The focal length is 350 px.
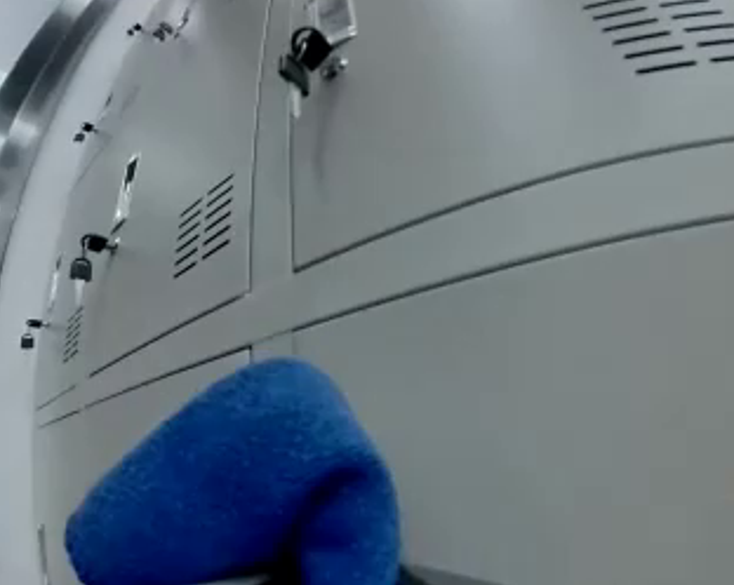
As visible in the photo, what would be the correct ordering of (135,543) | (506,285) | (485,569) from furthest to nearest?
1. (506,285)
2. (485,569)
3. (135,543)

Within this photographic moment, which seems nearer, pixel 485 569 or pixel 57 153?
pixel 485 569

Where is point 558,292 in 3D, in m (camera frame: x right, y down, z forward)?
(0.064, -0.002, 0.114)

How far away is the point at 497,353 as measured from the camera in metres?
0.117

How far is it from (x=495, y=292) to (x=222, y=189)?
20.7cm

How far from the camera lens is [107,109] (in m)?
0.701

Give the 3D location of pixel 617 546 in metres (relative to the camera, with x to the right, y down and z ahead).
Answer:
(0.077, 0.070, 0.076)

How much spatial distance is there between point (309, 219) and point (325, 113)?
7.5cm

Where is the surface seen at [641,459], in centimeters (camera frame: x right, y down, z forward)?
(8.3, 4.4, 8.3)

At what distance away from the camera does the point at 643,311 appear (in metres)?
0.098

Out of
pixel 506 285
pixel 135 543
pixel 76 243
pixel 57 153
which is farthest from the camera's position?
pixel 57 153

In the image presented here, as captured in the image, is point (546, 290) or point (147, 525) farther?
point (546, 290)

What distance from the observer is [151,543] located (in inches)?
2.41

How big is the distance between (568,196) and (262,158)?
0.186 metres

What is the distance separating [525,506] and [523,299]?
69 mm

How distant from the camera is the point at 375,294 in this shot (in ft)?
0.495

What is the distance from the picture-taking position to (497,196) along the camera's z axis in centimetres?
13.9

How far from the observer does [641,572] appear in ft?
0.225

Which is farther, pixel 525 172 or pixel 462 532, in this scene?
pixel 525 172

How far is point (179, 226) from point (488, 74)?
0.769 ft

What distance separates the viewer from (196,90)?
0.363m

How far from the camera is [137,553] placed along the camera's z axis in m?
0.059
